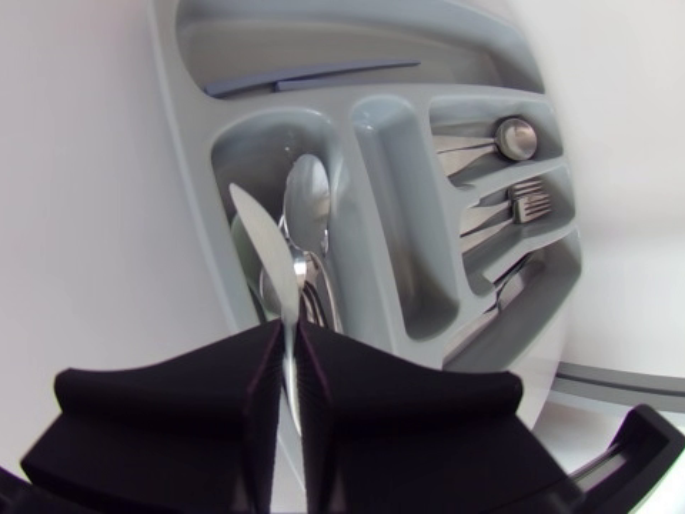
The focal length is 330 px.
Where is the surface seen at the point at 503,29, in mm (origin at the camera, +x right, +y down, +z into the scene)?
(173, -222, 238)

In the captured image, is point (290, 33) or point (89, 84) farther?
point (290, 33)

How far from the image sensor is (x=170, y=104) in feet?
0.345

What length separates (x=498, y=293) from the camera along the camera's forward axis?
26.8cm

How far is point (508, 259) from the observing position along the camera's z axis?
248 millimetres

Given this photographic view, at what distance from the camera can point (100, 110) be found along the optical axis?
11.2cm

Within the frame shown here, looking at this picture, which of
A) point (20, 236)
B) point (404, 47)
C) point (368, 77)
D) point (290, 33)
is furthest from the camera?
point (404, 47)

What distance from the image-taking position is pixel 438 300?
183 mm

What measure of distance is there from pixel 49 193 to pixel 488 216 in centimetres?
30.4

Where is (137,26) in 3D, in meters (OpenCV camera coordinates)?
(-0.106, -0.126, 0.116)

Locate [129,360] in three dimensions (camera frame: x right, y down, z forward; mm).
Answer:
(-99, 51, 124)

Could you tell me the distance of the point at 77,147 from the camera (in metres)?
0.107

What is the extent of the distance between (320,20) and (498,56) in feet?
0.762

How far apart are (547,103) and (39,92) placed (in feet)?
1.329

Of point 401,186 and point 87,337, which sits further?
point 401,186

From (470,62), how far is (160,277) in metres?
0.336

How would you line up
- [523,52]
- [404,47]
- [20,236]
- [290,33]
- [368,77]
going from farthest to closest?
1. [523,52]
2. [404,47]
3. [368,77]
4. [290,33]
5. [20,236]

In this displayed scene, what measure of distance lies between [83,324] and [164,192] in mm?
76

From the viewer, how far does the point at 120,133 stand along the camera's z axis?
0.119 metres

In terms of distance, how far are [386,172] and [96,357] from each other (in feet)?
0.601

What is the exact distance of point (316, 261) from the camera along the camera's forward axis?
153 millimetres

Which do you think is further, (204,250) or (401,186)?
(401,186)

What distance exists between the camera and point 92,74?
0.107m
